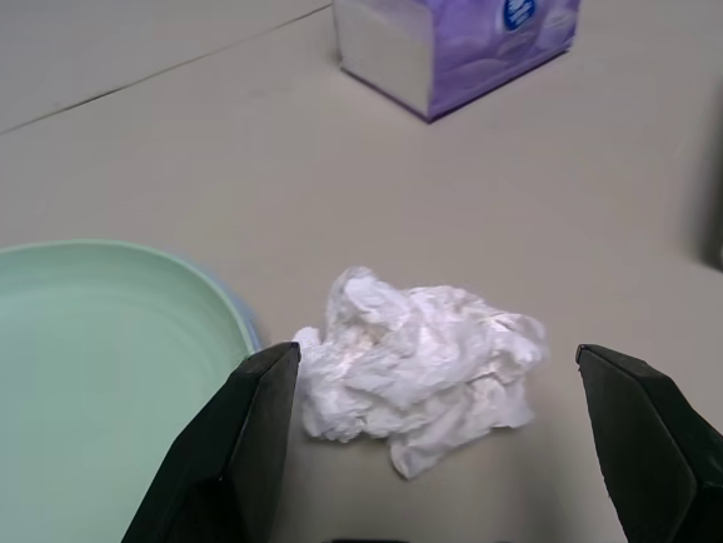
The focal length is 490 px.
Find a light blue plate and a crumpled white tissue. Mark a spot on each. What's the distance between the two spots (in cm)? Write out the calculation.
Light blue plate: pixel (247, 330), depth ~ 16.8 cm
Crumpled white tissue: pixel (417, 368), depth ~ 14.8 cm
Offset across the image ~ 5.8 cm
Depth offset = 16.8 - 14.8 = 2.0 cm
Distance = sqrt(offset across the image**2 + depth offset**2) = sqrt(5.8**2 + 2.0**2) = 6.1 cm
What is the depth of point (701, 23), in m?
0.323
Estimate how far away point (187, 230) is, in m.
0.242
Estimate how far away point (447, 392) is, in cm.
15.3
